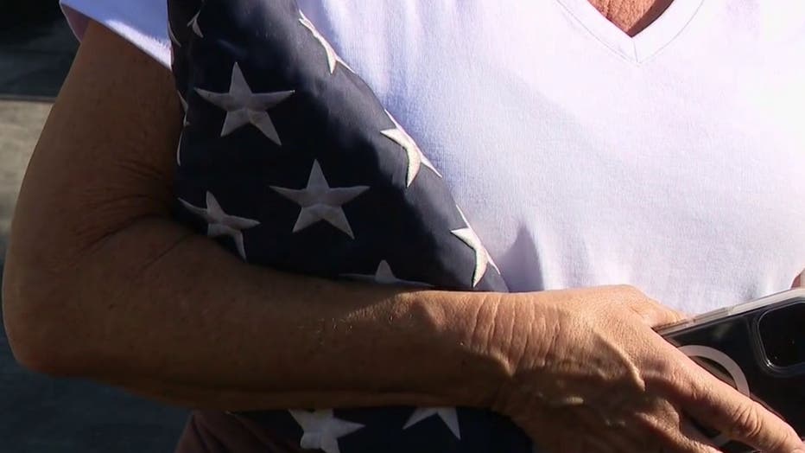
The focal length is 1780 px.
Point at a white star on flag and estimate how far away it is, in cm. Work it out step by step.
Location: (246, 105)
Opposite edges: (196, 88), (282, 143)
Apparent size = sqrt((282 - 196)**2 + (143 - 88)**2) = 102 px
Physical size ~ 5.3 cm
Distance = focal length * physical size / apparent size = 1780 * 5.3 / 102 = 92.5 cm
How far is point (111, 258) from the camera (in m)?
0.983
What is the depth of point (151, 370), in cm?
98.6
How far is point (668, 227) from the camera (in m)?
1.009
